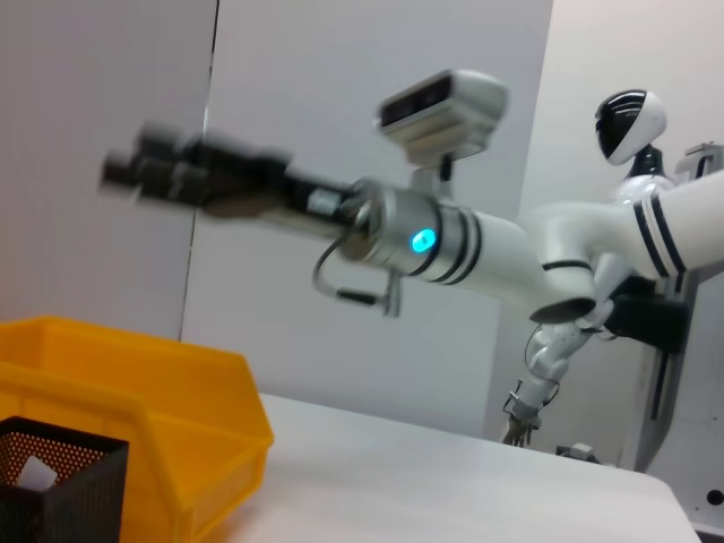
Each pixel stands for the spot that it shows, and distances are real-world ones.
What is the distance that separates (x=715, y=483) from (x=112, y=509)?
6.379ft

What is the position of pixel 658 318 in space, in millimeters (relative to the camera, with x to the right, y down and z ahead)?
(836, 121, 1909)

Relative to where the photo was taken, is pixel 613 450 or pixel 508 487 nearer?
pixel 508 487

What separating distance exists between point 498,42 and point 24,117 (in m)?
0.509

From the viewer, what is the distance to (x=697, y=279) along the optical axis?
6.082ft

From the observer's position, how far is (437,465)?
2.277 ft

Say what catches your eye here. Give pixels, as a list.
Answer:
- trash can (136,386)

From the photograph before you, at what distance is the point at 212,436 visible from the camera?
1.764 feet

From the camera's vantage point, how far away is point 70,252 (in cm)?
64.4

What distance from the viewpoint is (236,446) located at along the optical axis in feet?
1.737

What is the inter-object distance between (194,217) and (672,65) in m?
2.137

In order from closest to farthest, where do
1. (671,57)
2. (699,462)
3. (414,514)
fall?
(414,514) → (699,462) → (671,57)

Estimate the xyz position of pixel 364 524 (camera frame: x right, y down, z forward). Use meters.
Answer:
(0.008, 0.198, 0.549)

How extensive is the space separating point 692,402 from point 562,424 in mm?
727

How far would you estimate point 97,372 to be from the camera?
56.3 centimetres

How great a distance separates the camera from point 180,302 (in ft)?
2.868

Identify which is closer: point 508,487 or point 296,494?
point 296,494

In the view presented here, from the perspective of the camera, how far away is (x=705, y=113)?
7.924 feet
